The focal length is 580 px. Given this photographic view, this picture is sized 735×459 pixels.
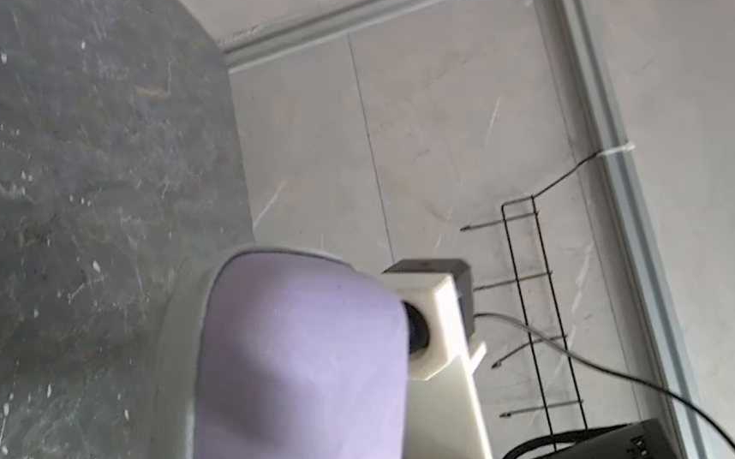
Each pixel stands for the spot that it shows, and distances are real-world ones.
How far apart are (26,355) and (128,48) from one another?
0.323 metres

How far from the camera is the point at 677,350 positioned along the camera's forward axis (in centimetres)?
73.4

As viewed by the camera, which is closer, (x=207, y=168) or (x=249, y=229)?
(x=207, y=168)

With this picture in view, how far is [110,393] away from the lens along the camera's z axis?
0.384 m

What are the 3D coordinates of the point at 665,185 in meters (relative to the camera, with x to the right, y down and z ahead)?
(0.355, -0.048, 0.787)

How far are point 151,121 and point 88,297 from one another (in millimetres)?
218

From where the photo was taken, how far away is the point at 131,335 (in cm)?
42.8

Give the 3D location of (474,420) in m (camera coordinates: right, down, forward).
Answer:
(0.030, 0.054, 0.178)

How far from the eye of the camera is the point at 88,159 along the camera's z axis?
0.423 meters

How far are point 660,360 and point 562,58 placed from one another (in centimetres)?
37.9

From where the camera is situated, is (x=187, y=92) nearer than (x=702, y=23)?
Yes

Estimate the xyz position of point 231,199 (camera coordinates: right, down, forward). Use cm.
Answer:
(-18.2, -3.7, 73.7)

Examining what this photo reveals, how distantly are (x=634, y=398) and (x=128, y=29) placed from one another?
27.47 inches

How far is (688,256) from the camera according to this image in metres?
0.769

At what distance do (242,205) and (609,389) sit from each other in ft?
1.675

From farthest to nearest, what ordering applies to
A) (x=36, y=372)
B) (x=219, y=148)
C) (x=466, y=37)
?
(x=466, y=37) > (x=219, y=148) > (x=36, y=372)

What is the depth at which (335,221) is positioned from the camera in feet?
2.770

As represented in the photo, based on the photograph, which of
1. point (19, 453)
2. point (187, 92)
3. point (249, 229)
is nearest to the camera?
point (19, 453)

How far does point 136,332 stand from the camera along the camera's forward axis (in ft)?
1.429

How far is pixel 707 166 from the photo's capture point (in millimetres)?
784

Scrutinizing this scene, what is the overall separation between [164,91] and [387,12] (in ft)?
1.290

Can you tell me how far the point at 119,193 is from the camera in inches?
17.96

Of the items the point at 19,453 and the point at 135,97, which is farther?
the point at 135,97
